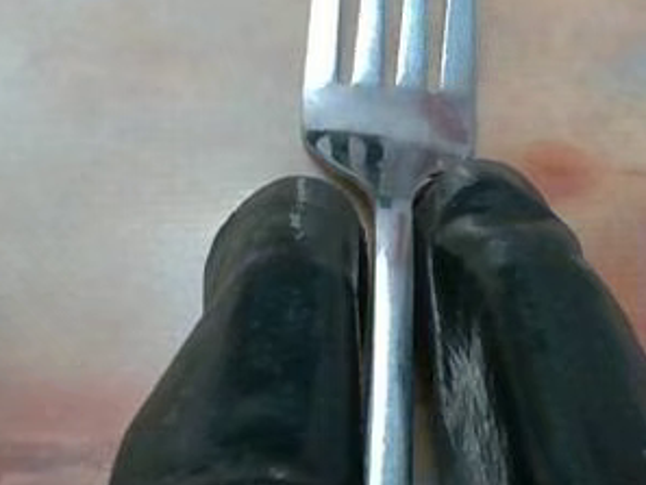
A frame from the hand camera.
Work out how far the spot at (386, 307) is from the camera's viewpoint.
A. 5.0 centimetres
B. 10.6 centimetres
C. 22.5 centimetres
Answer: B.
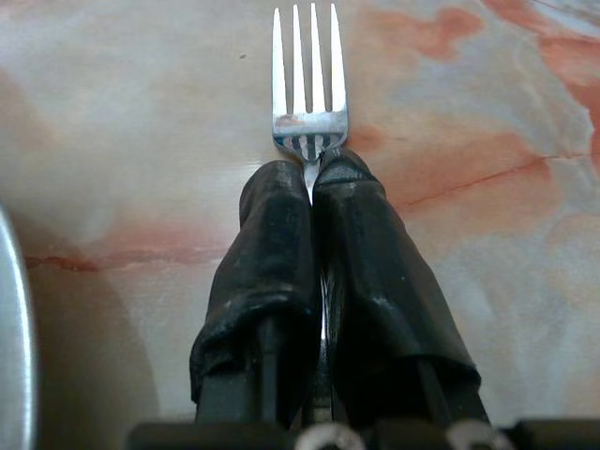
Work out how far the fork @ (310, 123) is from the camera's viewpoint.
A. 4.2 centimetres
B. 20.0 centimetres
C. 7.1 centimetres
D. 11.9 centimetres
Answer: D.
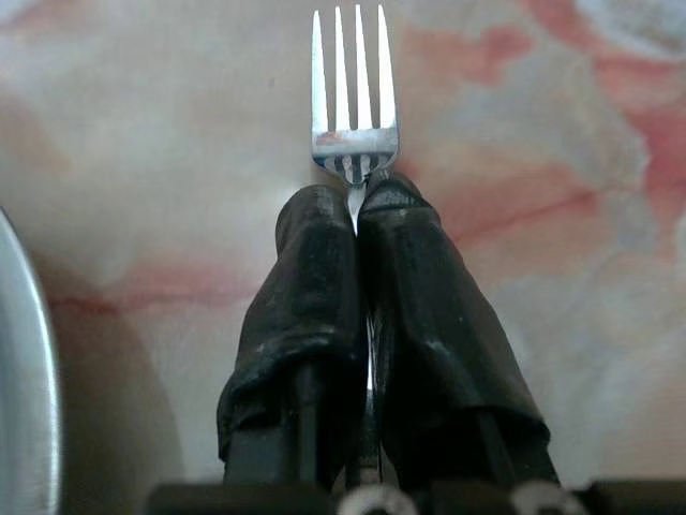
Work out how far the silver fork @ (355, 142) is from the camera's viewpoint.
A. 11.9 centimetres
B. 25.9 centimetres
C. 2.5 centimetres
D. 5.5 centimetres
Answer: A.
